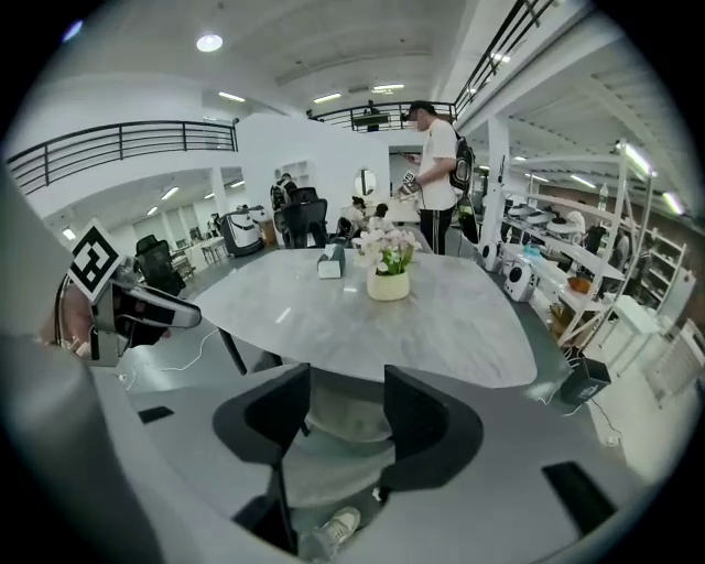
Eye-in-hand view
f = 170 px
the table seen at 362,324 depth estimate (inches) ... 15.6
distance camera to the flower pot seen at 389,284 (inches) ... 17.2
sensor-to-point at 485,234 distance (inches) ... 91.9
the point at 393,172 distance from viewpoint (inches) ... 189.1
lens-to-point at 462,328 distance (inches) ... 13.6
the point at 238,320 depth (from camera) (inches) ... 17.3
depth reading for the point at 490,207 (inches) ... 80.9
